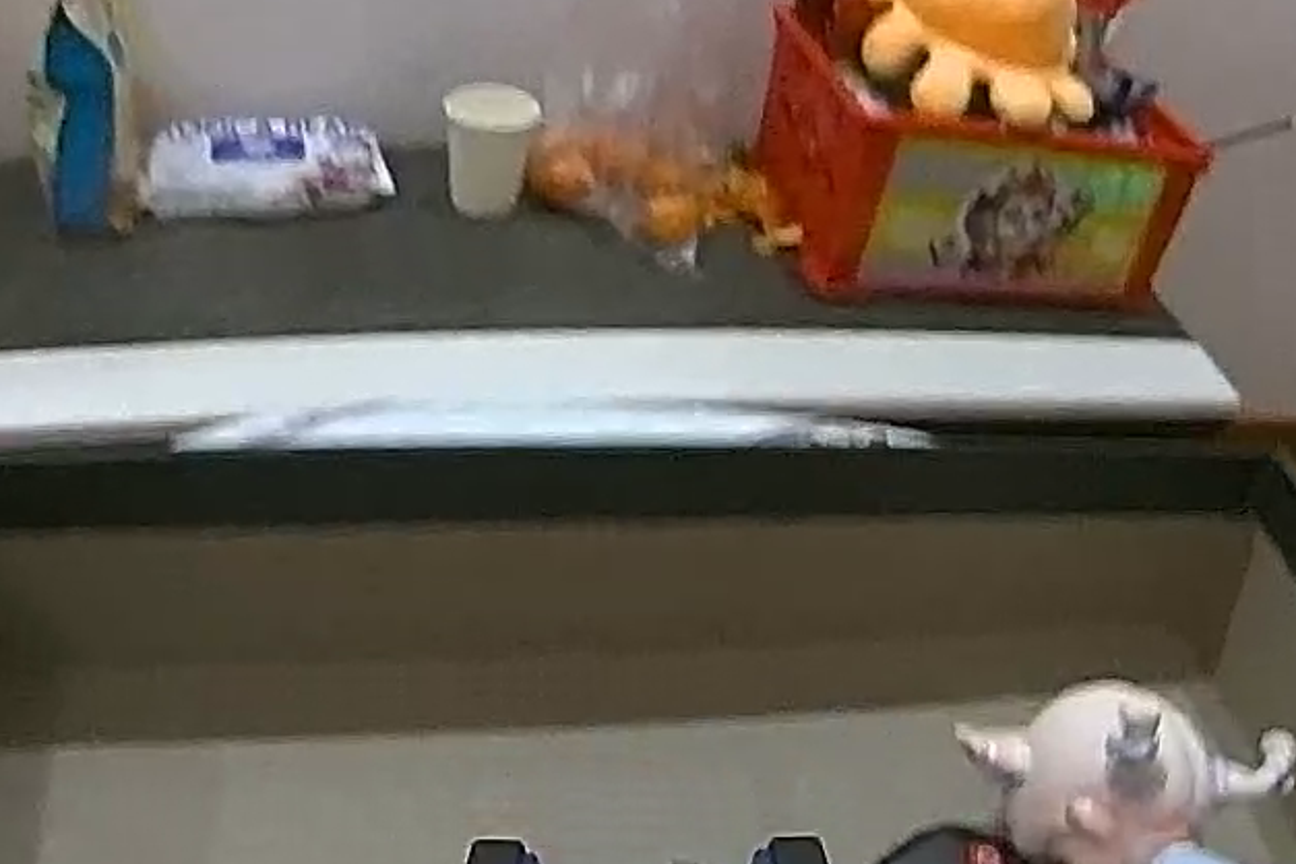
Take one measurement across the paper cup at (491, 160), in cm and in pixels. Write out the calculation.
Actual span ≈ 10.8 cm
Edges: (491, 83), (491, 218)
Span in pixels = 218 − 83 = 135 px
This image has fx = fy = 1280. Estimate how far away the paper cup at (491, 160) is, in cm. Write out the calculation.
Depth = focal length × actual span / span in pixels = 1280 × 10.8 / 135 = 102.4 cm
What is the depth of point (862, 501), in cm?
24.4
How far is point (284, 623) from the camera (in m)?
0.231
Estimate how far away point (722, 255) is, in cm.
98.3
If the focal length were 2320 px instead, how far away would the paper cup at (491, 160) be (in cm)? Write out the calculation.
Depth = focal length × actual span / span in pixels = 2320 × 10.8 / 135 = 185.6 cm
